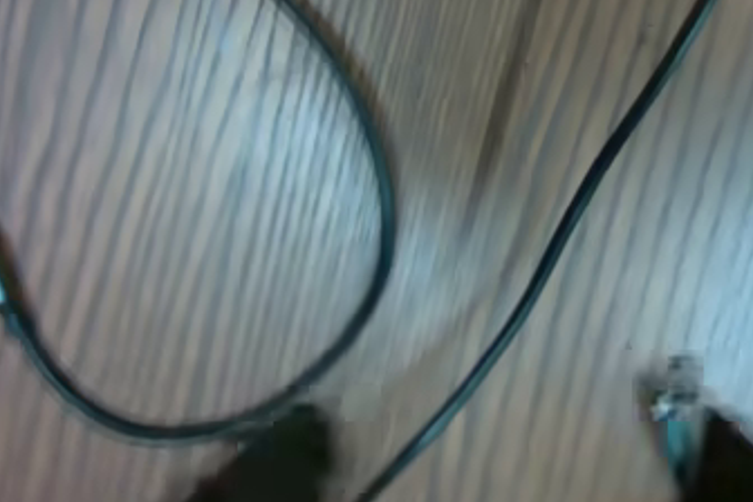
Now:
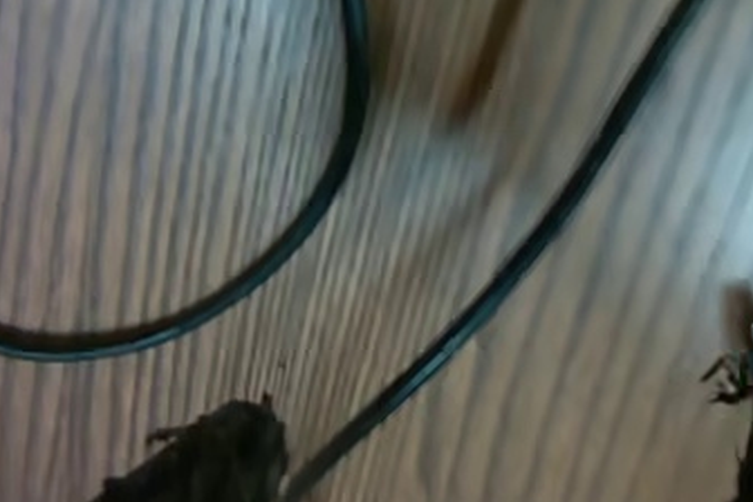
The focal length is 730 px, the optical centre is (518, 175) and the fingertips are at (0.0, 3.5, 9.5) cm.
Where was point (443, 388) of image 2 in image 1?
[441, 455]
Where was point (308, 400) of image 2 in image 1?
[345, 468]
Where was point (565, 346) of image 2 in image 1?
[526, 422]
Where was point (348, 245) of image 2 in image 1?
[377, 352]
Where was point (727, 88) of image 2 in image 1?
[626, 233]
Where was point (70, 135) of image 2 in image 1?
[195, 285]
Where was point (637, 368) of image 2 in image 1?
[578, 441]
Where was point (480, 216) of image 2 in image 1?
[465, 328]
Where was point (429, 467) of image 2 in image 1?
out of view
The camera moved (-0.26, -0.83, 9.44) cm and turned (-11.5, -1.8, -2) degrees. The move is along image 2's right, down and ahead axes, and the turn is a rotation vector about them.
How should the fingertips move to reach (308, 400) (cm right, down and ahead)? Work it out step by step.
Match in image 1: (345, 468)
Lens distortion: small
Corrected for the turn = (345, 468) rotated by (11.5, 1.8, 2) degrees = (371, 302)
Disparity in y = 302 - 400 = -98 px
Pixels from centre = 302 - 175 = 127 px
Depth = (focal length * move down - pixels from centre * move ahead) / disparity = (730 * (-0.83) - 127 * 9.44) / (-98) = (-605.9 - 1198.88) / (-98) = -1804.78 / (-98) = 18.4 cm
Right of the camera = (x - centre x) * depth / focal length = (308 - 518) * 18.4 / 730 = -5.3 cm
Down from the camera = (y - centre y) * depth / focal length = (400 - 175) * 18.4 / 730 = 5.7 cm
From the fingertips = (right, down, depth) - fingertips = (-5.3, 5.7, 18.4) - (0.0, 3.5, 9.5) = (-5.3, 2.2, 8.9) cm
Is that point where the fingertips would close? no
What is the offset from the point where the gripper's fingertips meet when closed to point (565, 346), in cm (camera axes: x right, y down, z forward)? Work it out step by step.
Match in image 1: (526, 422)
Lens distortion: small
Corrected for the turn = (526, 422) rotated by (11.5, 1.8, 2) degrees = (542, 268)
Disparity in y = 268 - 346 = -78 px
Pixels from centre = 268 - 175 = 93 px
Depth = (focal length * move down - pixels from centre * move ahead) / disparity = (730 * (-0.83) - 93 * 9.44) / (-78) = (-605.9 - 877.92) / (-78) = -1483.82 / (-78) = 19.0 cm
Right of the camera = (x - centre x) * depth / focal length = (565 - 518) * 19.0 / 730 = 1.2 cm
Down from the camera = (y - centre y) * depth / focal length = (346 - 175) * 19.0 / 730 = 4.5 cm
From the fingertips = (right, down, depth) - fingertips = (1.2, 4.5, 19.0) - (0.0, 3.5, 9.5) = (1.2, 1.0, 9.5) cm
Is that point where the fingertips would close? no
